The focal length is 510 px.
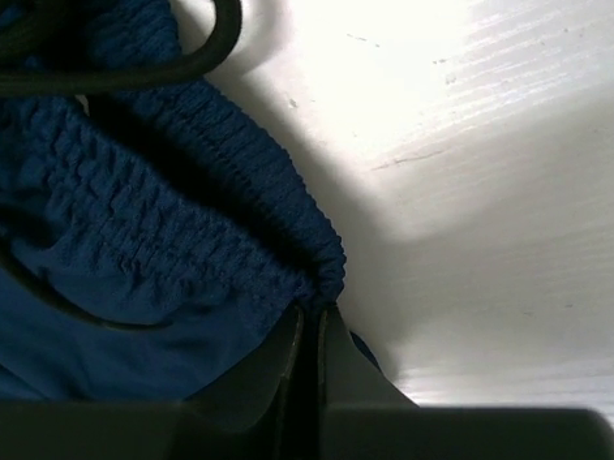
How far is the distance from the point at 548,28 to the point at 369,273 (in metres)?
0.083

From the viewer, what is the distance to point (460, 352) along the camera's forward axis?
16.2cm

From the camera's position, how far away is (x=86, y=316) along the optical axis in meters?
0.180

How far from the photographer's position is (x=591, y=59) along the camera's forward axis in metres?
0.104

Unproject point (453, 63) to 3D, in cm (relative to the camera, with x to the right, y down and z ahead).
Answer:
(3.3, -3.8, 11.5)

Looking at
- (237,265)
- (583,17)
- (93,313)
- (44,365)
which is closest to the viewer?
(583,17)

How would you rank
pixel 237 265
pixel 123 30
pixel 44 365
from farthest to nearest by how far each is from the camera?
pixel 44 365, pixel 237 265, pixel 123 30

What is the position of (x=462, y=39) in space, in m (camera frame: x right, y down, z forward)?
(0.034, -0.042, 0.112)

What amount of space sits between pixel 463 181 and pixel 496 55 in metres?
0.032

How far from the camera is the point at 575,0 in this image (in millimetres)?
99

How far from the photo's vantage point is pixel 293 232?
0.141 metres

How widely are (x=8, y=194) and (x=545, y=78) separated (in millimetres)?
152

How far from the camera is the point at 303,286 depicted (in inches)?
5.63

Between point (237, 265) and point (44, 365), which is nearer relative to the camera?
point (237, 265)

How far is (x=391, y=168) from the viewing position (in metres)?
0.136

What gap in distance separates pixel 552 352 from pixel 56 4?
16.1 cm

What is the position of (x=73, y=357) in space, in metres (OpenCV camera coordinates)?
(-0.095, 0.052, 0.210)

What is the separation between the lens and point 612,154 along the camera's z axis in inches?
4.40

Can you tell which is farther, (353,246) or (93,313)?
(93,313)

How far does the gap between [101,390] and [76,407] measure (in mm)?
207

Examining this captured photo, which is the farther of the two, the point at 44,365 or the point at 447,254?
the point at 44,365

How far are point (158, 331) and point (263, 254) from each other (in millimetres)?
60

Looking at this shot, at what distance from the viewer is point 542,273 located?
0.442 feet
